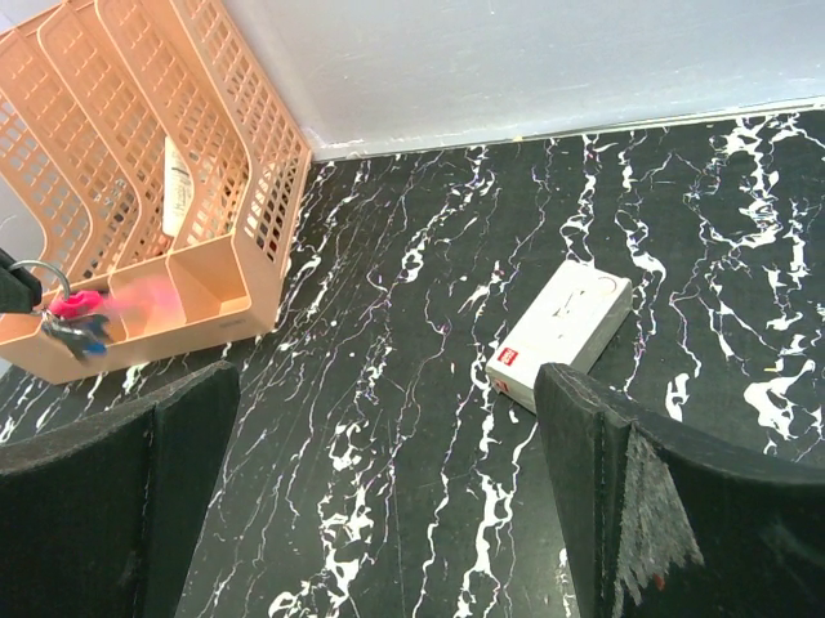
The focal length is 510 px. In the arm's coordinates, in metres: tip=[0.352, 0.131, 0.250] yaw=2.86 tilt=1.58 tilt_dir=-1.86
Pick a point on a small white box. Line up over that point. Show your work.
Small white box: pixel (580, 309)
Where the gripper would land: (538, 562)
Gap right in the picture ≈ 0.066 m
Gap up in the picture ≈ 0.153 m
Picture right, in the arm's axes = (cos(yaw), sin(yaw)) = (cos(2.86), sin(2.86)) = (-0.961, 0.278)
Picture up, in the arm's axes = (-sin(yaw), cos(yaw)) = (-0.278, -0.961)
Move = gap right × picture right + gap up × picture up = 0.066 × (-0.961, 0.278) + 0.153 × (-0.278, -0.961) = (-0.106, -0.129) m
Target = tip + move = (0.352, 0.131) + (-0.106, -0.129) = (0.246, 0.002) m
Length of the move = √((-0.106)² + (-0.129)²) = 0.167 m
Lined up before moving (within 0.02 m)? 0.167 ≥ 0.02, so no
